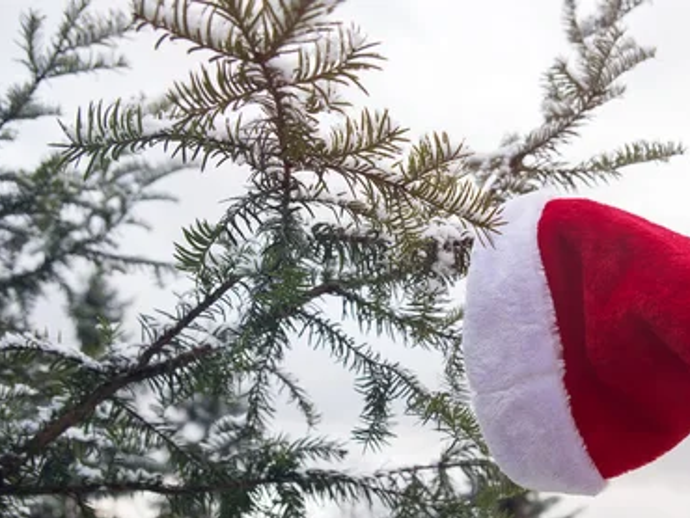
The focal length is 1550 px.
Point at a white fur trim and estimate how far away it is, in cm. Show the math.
Position in the image: (523, 360)
Opposite edges: (508, 204), (545, 490)
Size in pixels = √((545 - 508)² + (490 - 204)²) = 288 px
Real size ≈ 25.0 cm
Depth = focal length · real size / size in pixels = 1550 · 25.0 / 288 = 134.5 cm
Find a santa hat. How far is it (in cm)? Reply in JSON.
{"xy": [649, 358], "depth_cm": 133.2}
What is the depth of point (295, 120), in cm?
123.4
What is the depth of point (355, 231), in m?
1.370
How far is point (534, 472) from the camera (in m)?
1.367
